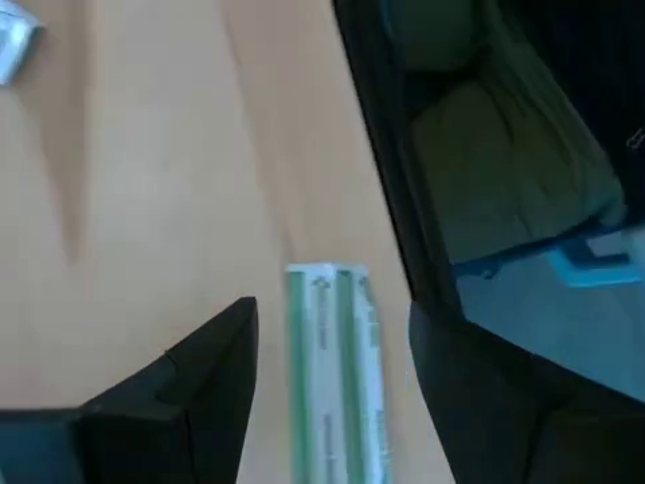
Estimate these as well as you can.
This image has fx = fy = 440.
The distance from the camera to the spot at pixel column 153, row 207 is 159mm.
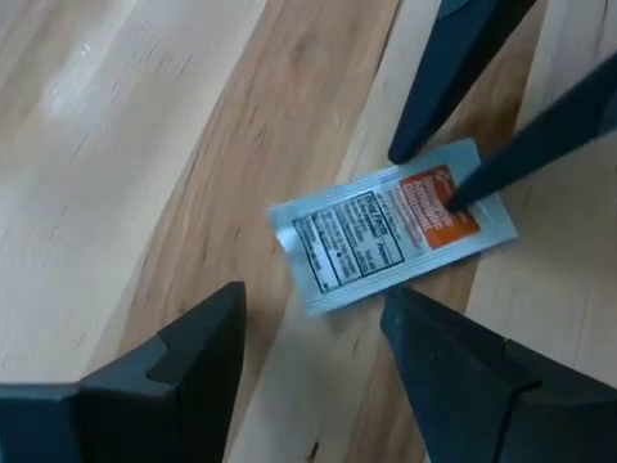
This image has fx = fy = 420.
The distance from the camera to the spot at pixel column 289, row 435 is 101mm.
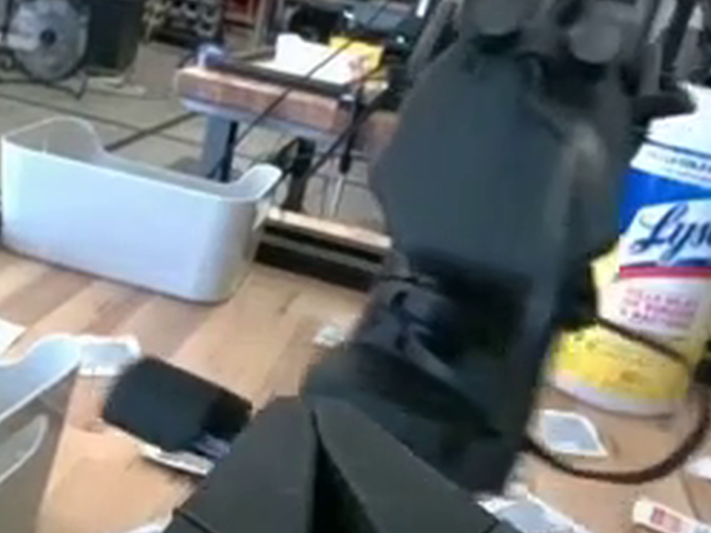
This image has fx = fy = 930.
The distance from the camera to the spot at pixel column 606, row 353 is 640mm.
